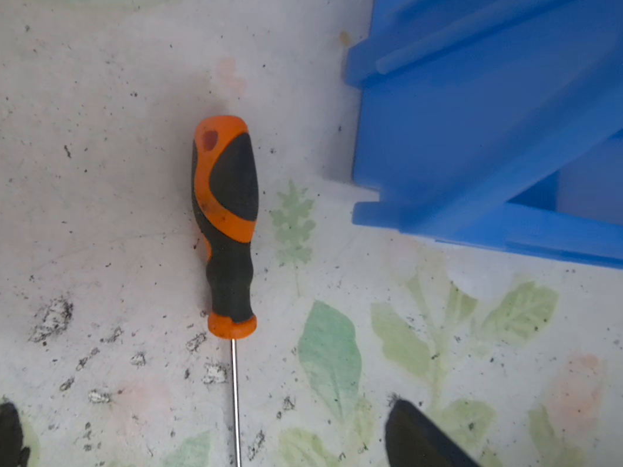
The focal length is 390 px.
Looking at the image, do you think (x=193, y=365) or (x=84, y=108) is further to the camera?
(x=193, y=365)

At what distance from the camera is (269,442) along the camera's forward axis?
183 millimetres

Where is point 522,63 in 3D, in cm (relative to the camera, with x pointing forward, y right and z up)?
(11.5, 5.1, 4.1)

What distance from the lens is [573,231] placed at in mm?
174

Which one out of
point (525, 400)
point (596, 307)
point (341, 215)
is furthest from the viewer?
point (596, 307)

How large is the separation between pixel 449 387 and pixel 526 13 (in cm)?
17.2

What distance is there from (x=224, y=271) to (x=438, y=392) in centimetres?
13.6

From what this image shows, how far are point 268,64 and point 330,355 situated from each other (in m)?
0.126

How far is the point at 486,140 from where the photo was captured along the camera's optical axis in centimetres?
12.4

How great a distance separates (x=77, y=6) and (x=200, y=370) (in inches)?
5.72

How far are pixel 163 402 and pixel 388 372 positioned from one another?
0.357 ft

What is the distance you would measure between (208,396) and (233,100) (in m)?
0.118

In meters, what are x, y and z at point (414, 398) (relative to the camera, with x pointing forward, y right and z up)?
(0.221, 0.046, -0.075)

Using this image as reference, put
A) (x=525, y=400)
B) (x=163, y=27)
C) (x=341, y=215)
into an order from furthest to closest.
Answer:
(x=525, y=400), (x=341, y=215), (x=163, y=27)

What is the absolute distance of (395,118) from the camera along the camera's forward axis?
0.542 feet

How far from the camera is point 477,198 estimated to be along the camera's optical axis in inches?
5.00

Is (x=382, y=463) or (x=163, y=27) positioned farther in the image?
(x=382, y=463)

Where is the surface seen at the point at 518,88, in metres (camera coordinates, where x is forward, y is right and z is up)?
(0.116, 0.051, 0.035)

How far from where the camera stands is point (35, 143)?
0.125 m

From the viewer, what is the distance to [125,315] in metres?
0.147

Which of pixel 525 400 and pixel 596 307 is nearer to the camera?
pixel 525 400

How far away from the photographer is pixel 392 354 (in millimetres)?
212

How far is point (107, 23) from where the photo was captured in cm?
13.4
